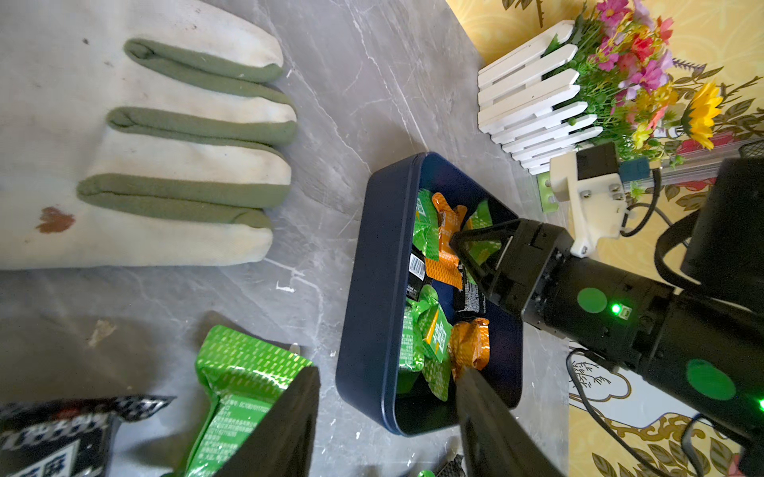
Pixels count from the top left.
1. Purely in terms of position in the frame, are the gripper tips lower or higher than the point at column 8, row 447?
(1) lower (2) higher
(2) higher
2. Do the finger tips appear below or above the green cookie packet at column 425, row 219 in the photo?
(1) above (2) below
(2) below
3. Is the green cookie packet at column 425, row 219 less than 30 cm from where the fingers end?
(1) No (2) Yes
(2) Yes
